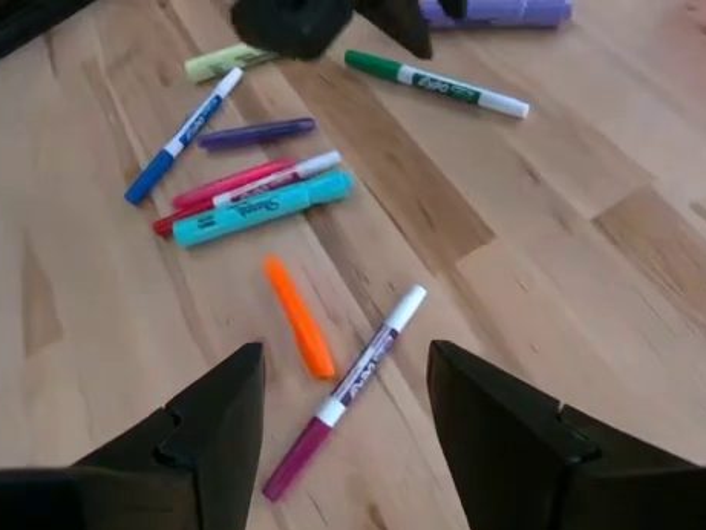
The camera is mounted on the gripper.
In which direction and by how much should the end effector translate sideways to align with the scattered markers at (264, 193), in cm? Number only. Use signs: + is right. -3.7
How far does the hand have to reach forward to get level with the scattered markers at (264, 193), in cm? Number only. 22.8
